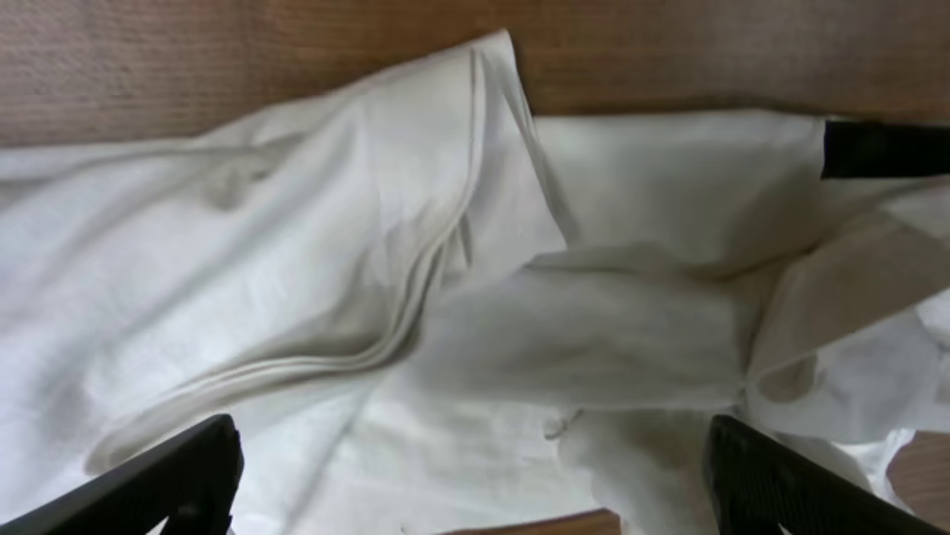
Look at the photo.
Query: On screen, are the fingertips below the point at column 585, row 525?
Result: no
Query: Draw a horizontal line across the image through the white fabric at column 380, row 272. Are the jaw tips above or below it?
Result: below
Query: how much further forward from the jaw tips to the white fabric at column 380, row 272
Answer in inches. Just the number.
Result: 3
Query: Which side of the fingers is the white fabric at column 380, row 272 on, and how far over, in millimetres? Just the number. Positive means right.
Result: -31
